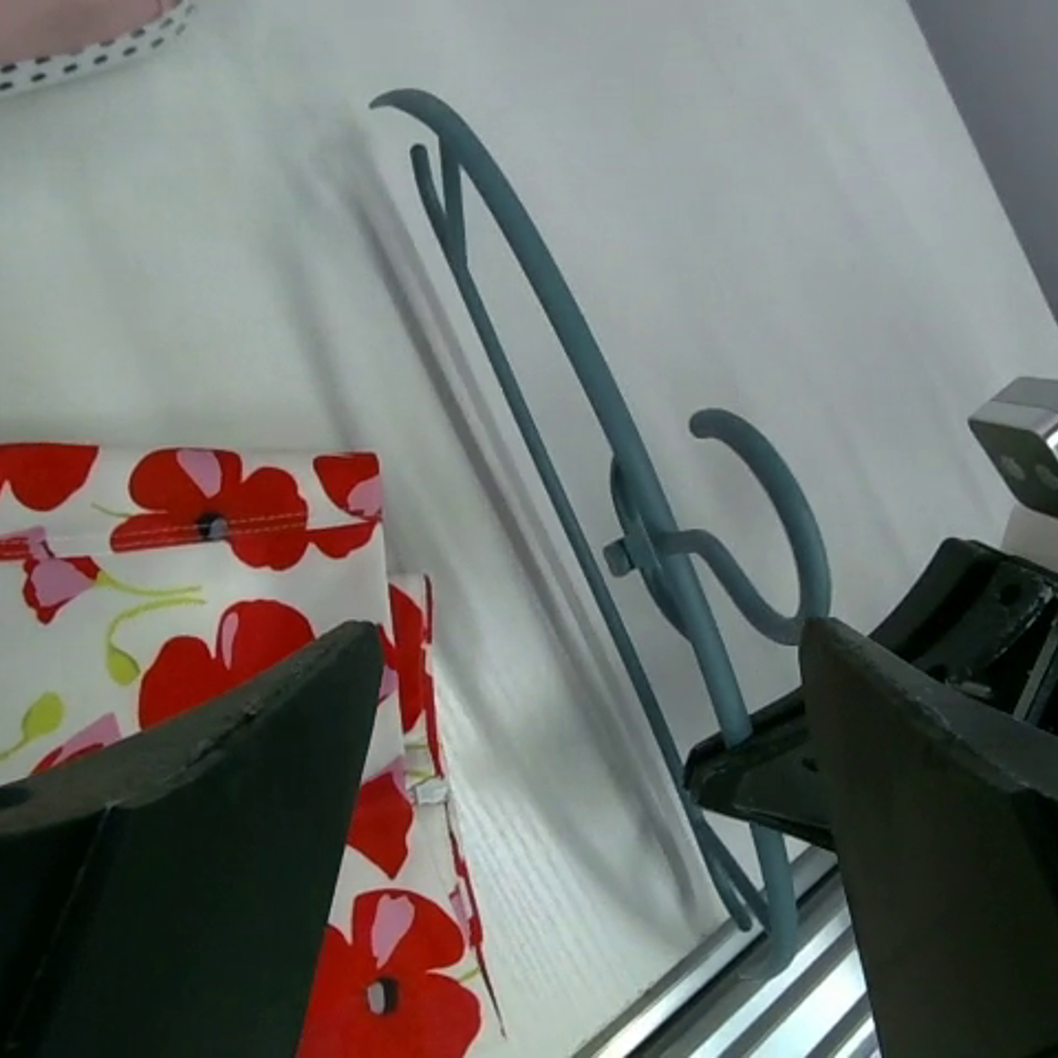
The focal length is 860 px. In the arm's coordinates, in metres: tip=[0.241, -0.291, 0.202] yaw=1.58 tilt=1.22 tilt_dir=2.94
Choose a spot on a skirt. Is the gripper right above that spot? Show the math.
Skirt: at (106, 574)
Where the gripper would land: (333, 694)
Error right in the image ~ -0.076 m
Error up in the image ~ 0.036 m
Image right, in the arm's axes = (cos(yaw), sin(yaw)) = (cos(1.58), sin(1.58)) = (-0.009, 1.000)
Image up, in the arm's axes = (-sin(yaw), cos(yaw)) = (-1.000, -0.009)
Move = error right * image right + error up * image up = -0.076 * (-0.009, 1.000) + 0.036 * (-1.000, -0.009) = (-0.035, -0.076) m
Target = tip + move = (0.241, -0.291) + (-0.035, -0.076) = (0.206, -0.367) m
Length of the move = sqrt((-0.035)**2 + (-0.076)**2) = 0.084 m
Lined up (within 0.02 m)? 0.084 >= 0.02, so no
